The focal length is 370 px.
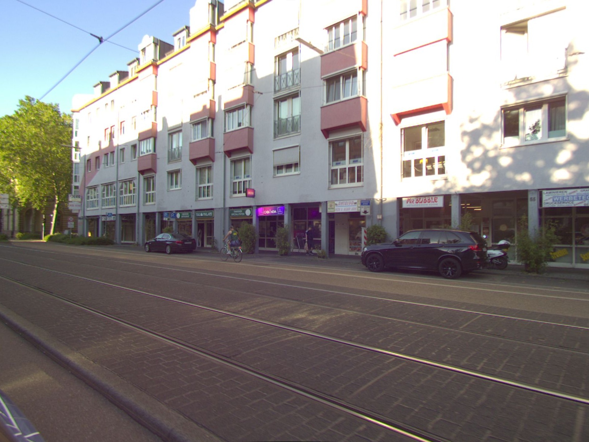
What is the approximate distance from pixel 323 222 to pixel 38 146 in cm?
4125

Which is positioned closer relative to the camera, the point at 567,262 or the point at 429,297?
the point at 429,297

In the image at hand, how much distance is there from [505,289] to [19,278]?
17387mm

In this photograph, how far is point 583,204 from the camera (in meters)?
12.7

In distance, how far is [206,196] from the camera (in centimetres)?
2766

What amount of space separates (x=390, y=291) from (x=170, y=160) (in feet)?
80.0

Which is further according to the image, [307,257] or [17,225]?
[17,225]

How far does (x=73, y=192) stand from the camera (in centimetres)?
4478

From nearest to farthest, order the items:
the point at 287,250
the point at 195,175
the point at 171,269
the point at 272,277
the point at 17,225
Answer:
the point at 272,277 < the point at 171,269 < the point at 287,250 < the point at 195,175 < the point at 17,225

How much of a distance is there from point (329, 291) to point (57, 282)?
9064 millimetres

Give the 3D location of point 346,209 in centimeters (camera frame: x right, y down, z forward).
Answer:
(268, -60, 1901)

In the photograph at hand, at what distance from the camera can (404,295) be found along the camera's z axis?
1087 cm

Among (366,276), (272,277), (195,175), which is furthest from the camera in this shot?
(195,175)

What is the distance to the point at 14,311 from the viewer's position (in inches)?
294

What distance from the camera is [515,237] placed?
18485 millimetres

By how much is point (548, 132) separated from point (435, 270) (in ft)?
21.9

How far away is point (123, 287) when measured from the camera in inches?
435

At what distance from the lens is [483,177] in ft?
48.7

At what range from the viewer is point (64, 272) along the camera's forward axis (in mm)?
15739

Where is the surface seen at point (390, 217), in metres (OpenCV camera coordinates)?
(4.55, -0.15, 17.42)

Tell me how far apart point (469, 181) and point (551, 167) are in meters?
2.77

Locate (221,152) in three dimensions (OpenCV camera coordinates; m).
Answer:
(-5.25, -4.74, 26.23)

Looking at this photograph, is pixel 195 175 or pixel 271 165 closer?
pixel 271 165
